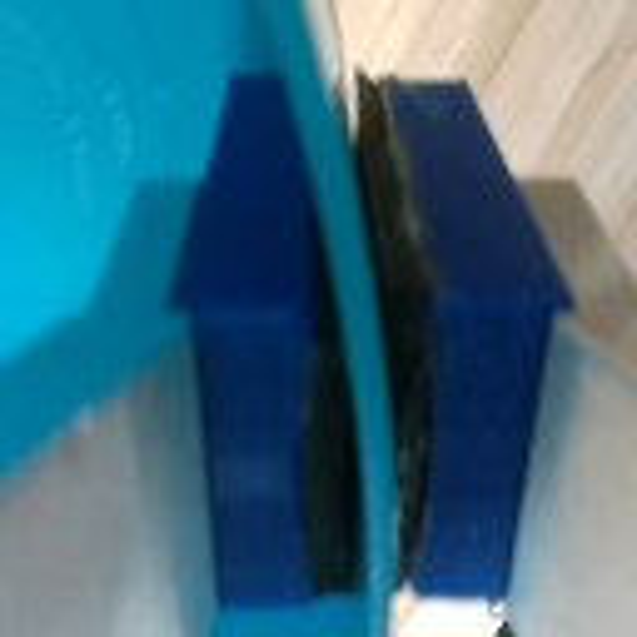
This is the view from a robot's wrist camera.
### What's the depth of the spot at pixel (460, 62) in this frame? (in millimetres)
about 508 millimetres

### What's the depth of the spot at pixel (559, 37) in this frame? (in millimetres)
about 519 millimetres

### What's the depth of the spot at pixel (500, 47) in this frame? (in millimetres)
about 512 millimetres

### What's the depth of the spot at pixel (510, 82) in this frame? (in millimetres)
about 524 millimetres

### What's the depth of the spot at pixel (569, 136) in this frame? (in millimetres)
about 553 millimetres

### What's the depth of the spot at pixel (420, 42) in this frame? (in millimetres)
about 496 millimetres

